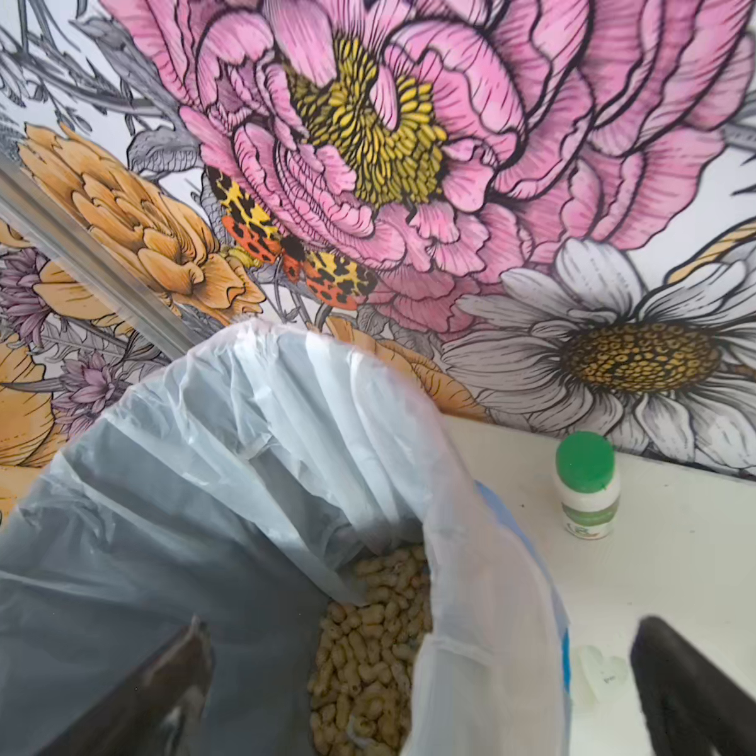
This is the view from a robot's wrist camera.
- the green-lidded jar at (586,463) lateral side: right
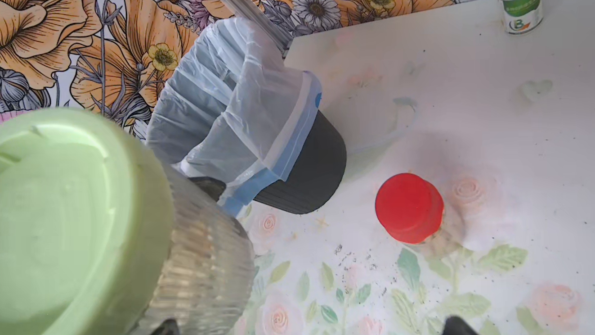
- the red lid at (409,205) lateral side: right
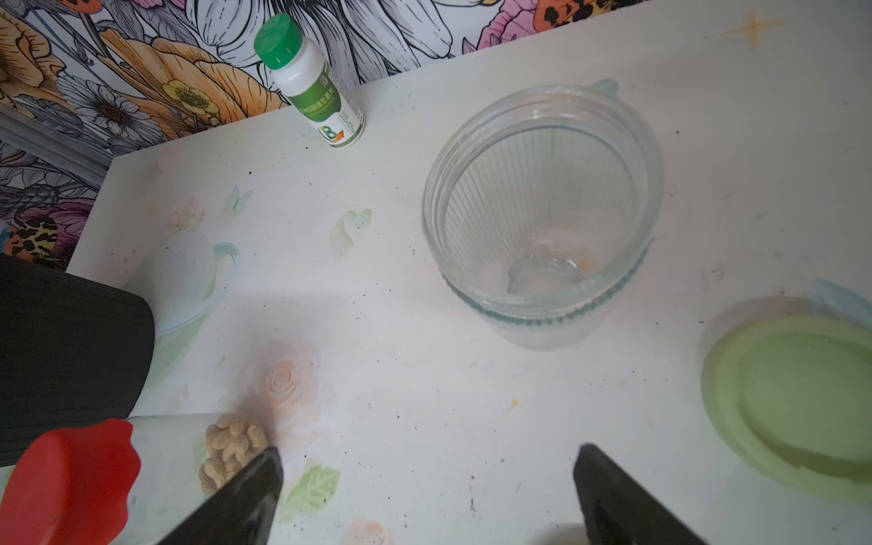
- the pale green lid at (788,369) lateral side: right
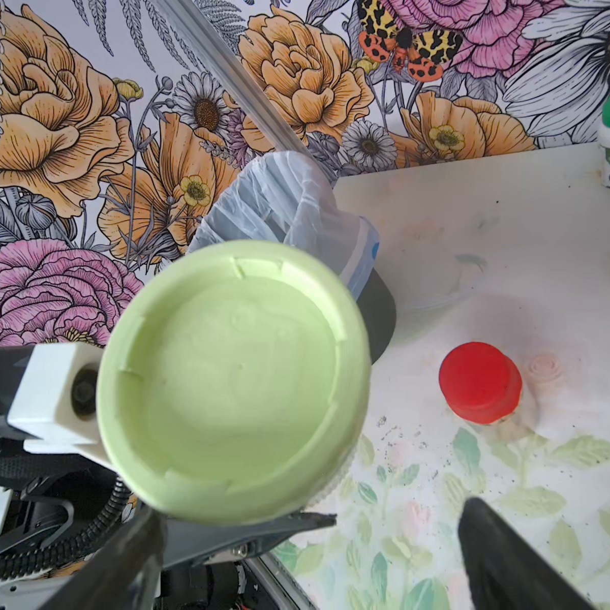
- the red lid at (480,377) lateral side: right
